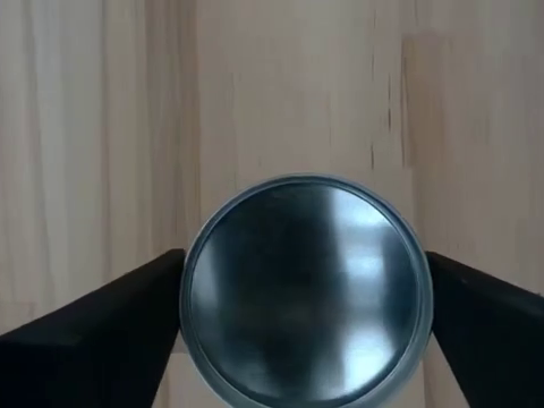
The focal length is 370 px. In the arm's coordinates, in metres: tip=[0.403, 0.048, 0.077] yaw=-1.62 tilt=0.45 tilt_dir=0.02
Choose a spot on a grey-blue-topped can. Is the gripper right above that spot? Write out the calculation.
Grey-blue-topped can: at (308, 288)
Spot straight below the gripper: (311, 271)
Offset right in the image ≈ -0.001 m
Offset up in the image ≈ -0.003 m
Image right, in the arm's axes = (cos(yaw), sin(yaw)) = (cos(-1.62), sin(-1.62)) = (-0.049, -0.999)
Image up, in the arm's axes = (-sin(yaw), cos(yaw)) = (0.999, -0.049)
Move = offset right · image right + offset up · image up = -0.001 · (-0.049, -0.999) + (-0.003) · (0.999, -0.049) = (-0.003, 0.001) m
Goal = tip + move = (0.403, 0.048) + (-0.003, 0.001) = (0.400, 0.049) m
Length of the move = √((-0.003)² + 0.001²) = 0.003 m
Lined up (within 0.02 m)? 0.003 < 0.02, so yes
